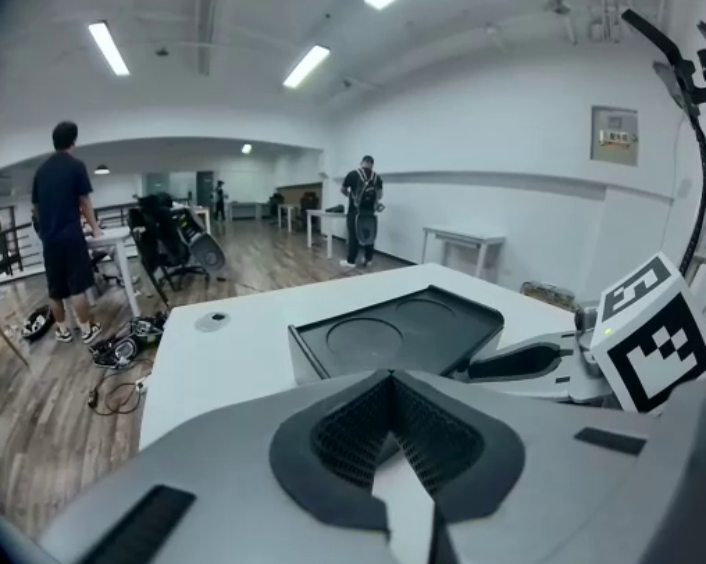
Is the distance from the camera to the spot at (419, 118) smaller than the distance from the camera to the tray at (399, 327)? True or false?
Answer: false
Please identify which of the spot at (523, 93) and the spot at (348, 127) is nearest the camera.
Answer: the spot at (523, 93)
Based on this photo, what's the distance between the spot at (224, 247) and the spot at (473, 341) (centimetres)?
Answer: 443 cm
